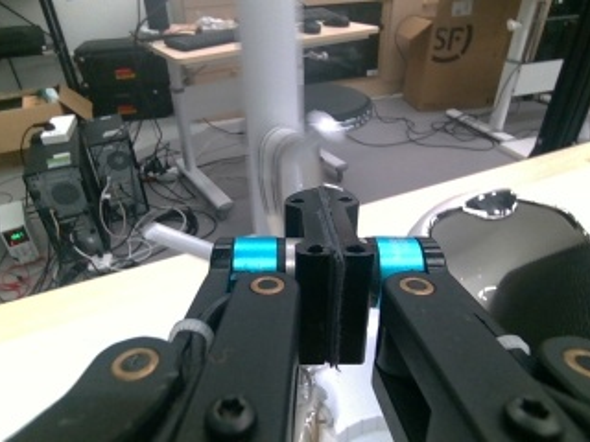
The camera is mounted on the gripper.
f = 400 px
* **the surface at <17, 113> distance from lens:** 1.881 meters.
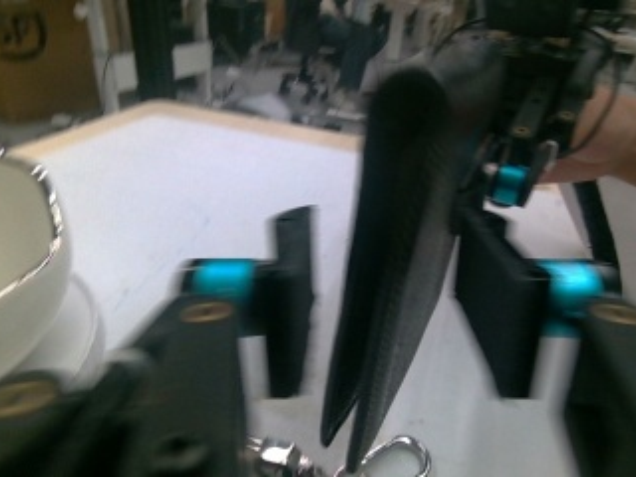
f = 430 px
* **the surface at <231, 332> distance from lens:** 0.068 meters.
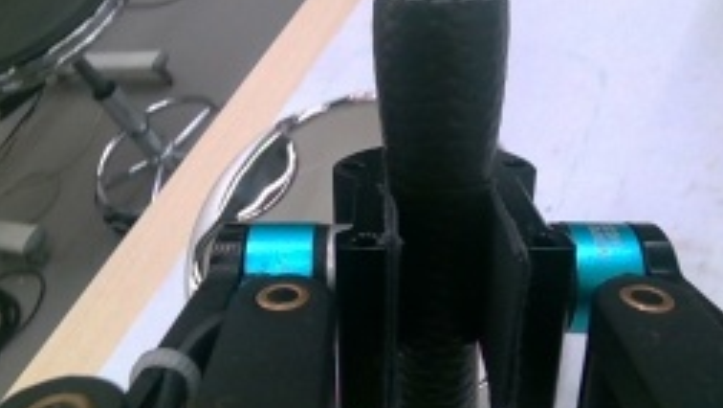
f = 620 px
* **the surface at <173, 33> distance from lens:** 1.881 meters.
